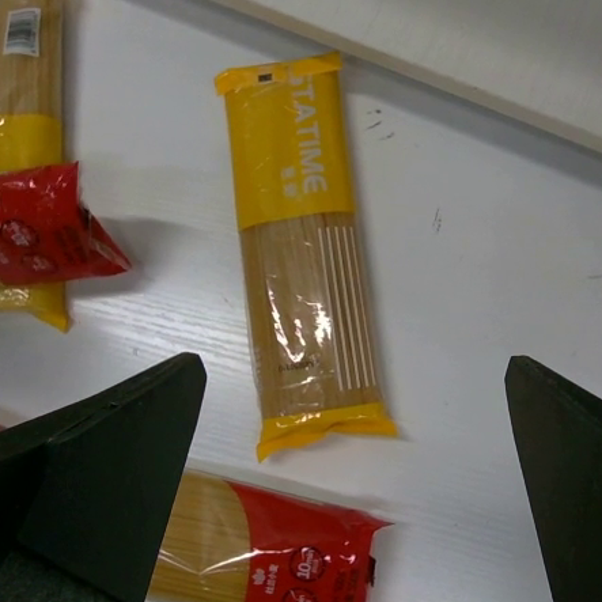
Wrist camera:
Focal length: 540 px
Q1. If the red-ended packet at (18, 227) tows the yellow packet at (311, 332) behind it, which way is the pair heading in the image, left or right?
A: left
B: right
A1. A

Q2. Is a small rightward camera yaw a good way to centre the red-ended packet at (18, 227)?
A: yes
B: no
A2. B

